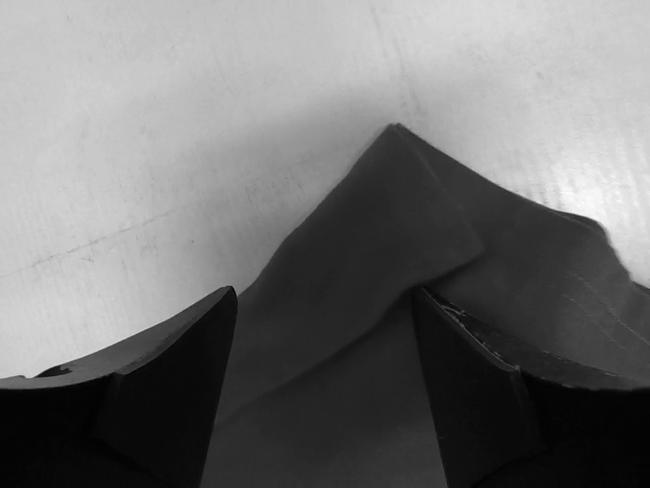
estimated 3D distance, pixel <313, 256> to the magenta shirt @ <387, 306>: 35 millimeters
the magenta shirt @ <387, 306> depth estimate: 154 millimeters
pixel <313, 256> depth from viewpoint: 159 millimeters
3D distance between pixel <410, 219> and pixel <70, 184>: 159 millimeters
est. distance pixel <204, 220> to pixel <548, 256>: 140 millimeters
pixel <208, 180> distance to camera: 176 millimeters
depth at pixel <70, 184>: 187 millimeters
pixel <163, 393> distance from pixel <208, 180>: 110 millimeters
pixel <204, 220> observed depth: 178 millimeters
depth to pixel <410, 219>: 150 millimeters
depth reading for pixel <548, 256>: 143 millimeters
